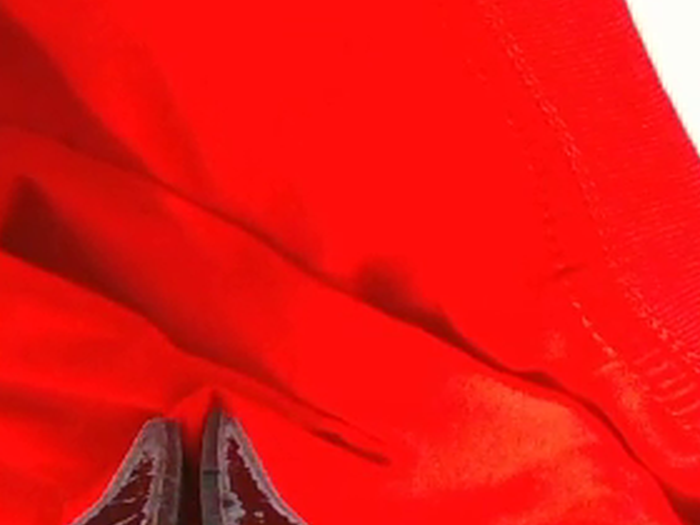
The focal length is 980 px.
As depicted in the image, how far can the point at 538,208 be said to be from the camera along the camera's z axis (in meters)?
0.149

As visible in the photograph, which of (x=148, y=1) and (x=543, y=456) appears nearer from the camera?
(x=148, y=1)

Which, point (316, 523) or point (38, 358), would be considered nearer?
point (38, 358)

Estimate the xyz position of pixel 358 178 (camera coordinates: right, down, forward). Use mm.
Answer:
(1, -13, 153)

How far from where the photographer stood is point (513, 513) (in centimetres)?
17.6

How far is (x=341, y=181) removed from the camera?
0.502ft

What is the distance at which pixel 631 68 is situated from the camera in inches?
5.31

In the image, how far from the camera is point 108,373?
159 mm

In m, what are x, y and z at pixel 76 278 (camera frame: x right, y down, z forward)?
(-0.047, 0.003, 0.165)

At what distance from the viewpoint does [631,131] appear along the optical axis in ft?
0.457

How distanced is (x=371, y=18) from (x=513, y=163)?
0.029 m

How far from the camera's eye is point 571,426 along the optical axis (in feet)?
0.548

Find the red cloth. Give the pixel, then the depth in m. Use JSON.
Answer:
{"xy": [173, 23], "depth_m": 0.145}

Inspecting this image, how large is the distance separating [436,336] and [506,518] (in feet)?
0.125

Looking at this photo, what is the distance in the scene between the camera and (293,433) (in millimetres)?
173

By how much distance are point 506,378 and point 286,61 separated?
0.210ft

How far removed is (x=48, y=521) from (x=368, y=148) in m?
0.097
